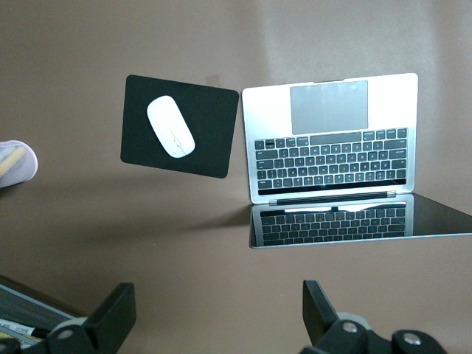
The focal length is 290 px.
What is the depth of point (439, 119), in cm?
50.2
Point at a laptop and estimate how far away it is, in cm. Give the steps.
Location: (330, 145)
Opposite edges: (247, 168), (414, 154)
Apparent size = √((414 − 247)² + (168 − 154)²) = 168 px
Actual size ≈ 30.3 cm
Distance = focal length × actual size / apparent size = 290 × 30.3 / 168 = 52.3 cm
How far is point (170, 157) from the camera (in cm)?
53.8
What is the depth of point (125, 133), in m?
0.532
